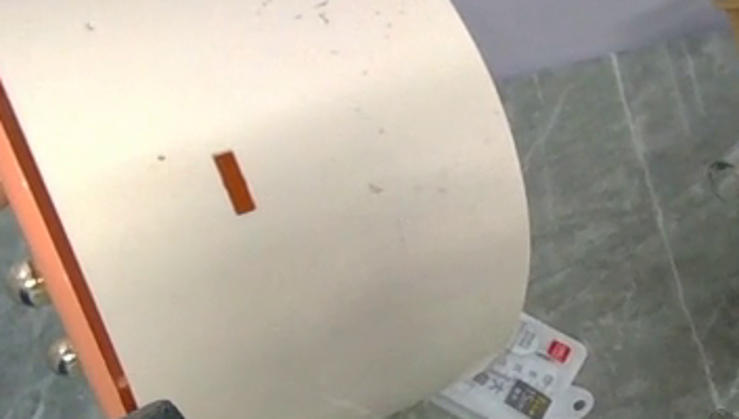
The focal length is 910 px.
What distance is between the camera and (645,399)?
21.12 inches

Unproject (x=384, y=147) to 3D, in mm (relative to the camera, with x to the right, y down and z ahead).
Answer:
(6, -22, 335)

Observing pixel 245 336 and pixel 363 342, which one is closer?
pixel 245 336

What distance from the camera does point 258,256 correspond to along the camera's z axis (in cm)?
31.9

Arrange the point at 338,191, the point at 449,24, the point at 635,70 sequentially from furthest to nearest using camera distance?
the point at 635,70 → the point at 449,24 → the point at 338,191

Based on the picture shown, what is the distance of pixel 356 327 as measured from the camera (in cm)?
34.3

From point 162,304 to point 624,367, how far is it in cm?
33.9

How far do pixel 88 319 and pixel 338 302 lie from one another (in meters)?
0.086

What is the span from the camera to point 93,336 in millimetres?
300

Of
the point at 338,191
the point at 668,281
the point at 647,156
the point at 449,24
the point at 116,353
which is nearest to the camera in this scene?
the point at 116,353

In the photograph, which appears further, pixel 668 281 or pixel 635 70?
pixel 635 70

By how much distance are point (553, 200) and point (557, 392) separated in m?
0.146

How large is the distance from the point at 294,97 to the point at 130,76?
5.5 cm

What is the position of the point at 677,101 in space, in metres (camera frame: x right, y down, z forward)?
(0.234, -0.082, 0.677)

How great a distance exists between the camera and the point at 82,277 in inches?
11.77

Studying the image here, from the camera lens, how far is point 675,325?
567 millimetres

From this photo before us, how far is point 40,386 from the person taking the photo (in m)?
0.526

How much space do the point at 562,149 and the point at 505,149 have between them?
30.6 cm

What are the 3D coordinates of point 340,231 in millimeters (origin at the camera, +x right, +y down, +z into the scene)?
(-9, 9, 329)

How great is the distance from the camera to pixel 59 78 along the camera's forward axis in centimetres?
32.1

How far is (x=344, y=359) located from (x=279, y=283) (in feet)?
0.150

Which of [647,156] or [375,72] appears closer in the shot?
[375,72]

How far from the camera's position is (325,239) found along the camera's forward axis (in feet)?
1.071
